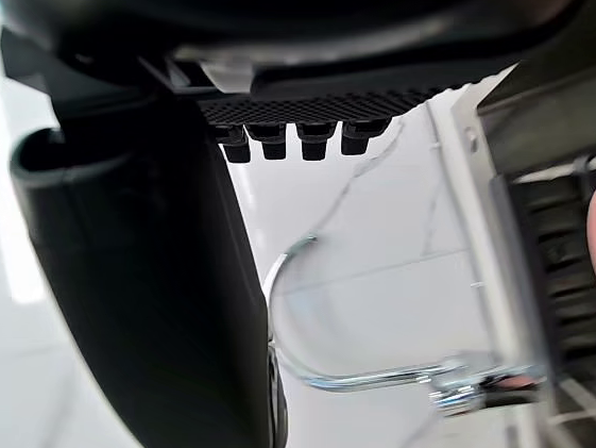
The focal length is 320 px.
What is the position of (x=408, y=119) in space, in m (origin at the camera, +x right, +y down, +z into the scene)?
(0.169, -0.159, 0.494)

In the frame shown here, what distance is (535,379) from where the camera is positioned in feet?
1.122

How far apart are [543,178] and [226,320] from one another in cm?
34.5

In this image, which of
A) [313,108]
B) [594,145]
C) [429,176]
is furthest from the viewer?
[429,176]

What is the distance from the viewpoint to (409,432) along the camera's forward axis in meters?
0.496

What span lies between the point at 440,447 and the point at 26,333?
72.4 cm

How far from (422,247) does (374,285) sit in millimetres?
93

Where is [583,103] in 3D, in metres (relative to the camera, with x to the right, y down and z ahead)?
(0.250, -0.105, 0.283)

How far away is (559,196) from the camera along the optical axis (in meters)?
0.298

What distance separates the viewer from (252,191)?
0.550 meters

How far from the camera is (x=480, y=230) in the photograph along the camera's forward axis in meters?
0.472

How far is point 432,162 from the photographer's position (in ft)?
1.596

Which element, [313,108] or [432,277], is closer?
[313,108]

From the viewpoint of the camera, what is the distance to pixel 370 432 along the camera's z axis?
50.7cm

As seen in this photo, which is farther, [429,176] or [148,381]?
[429,176]

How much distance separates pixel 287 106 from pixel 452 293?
49.0cm

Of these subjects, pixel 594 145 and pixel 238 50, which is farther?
pixel 594 145

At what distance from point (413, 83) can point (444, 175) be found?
47.0 centimetres

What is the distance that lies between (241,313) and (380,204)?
18.23 inches

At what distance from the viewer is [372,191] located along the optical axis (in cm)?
50.7

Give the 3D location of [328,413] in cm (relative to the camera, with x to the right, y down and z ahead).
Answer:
(4.8, 30.0, 51.9)

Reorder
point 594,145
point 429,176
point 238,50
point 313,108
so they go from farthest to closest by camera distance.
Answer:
point 429,176 → point 594,145 → point 313,108 → point 238,50

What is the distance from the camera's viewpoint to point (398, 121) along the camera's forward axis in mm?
498
